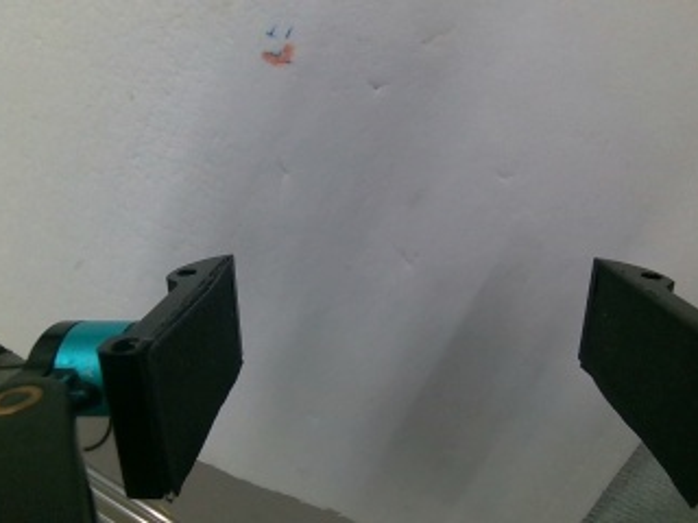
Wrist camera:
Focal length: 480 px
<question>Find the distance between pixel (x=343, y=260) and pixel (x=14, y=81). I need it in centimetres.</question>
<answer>Roughly 12.1 cm.</answer>
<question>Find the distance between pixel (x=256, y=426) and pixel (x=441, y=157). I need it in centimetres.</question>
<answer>Roughly 10.5 cm.</answer>
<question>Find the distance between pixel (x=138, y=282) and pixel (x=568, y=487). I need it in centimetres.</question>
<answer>Roughly 15.0 cm.</answer>
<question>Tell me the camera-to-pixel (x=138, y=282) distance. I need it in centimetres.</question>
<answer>Roughly 15.8 cm.</answer>
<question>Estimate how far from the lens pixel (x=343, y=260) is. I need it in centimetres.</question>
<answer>Roughly 14.3 cm.</answer>
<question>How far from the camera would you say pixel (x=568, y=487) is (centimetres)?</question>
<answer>Roughly 14.1 cm.</answer>
